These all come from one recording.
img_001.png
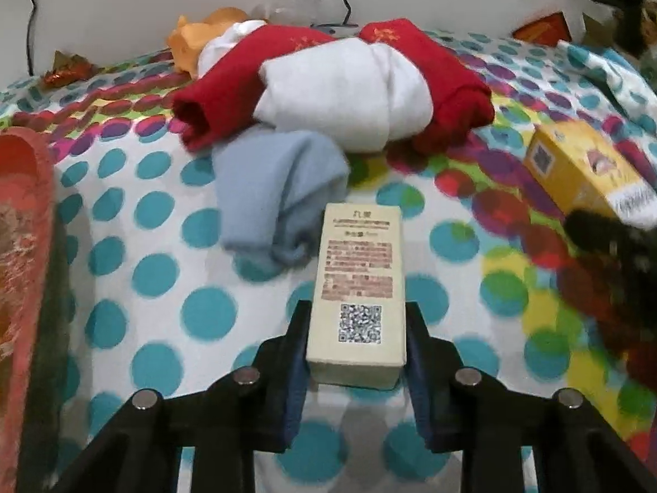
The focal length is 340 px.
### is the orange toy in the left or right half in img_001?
Left.

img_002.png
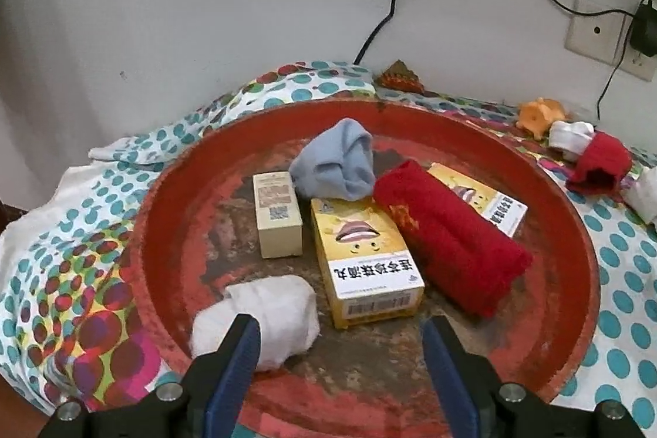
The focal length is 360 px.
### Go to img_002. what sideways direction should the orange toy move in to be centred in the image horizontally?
Left.

